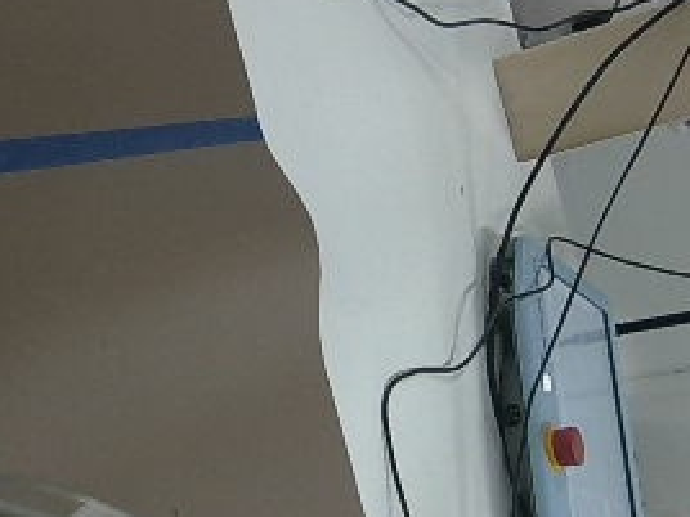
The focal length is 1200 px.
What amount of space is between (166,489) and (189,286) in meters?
0.072

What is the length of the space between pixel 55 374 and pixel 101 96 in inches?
3.89

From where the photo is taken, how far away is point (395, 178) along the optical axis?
828 millimetres

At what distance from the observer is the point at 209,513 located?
1.283 feet

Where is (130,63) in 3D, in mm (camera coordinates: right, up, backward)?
(-74, 67, -407)

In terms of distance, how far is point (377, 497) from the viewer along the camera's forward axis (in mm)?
711

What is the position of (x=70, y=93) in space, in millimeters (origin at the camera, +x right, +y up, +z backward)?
(-87, 52, -376)

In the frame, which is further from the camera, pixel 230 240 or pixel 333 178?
pixel 333 178

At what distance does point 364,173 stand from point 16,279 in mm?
466

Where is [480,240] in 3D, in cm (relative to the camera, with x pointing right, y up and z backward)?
(10.4, 1.4, -93.2)

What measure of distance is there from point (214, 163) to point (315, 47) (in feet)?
1.125

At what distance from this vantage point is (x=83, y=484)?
0.341 m

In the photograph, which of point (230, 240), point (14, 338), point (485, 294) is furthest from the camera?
point (485, 294)

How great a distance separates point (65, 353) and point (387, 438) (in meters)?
0.413

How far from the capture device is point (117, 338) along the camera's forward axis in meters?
0.370

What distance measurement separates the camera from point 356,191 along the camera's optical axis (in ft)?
2.538

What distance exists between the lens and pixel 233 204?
0.443m

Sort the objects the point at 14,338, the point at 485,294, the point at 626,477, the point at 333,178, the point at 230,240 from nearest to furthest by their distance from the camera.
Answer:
the point at 14,338
the point at 230,240
the point at 333,178
the point at 485,294
the point at 626,477

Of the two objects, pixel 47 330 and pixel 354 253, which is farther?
pixel 354 253

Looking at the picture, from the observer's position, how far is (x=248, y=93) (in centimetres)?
47.2

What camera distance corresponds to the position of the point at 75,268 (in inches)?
14.16

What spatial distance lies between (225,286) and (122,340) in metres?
0.064

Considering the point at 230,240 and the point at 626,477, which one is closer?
the point at 230,240
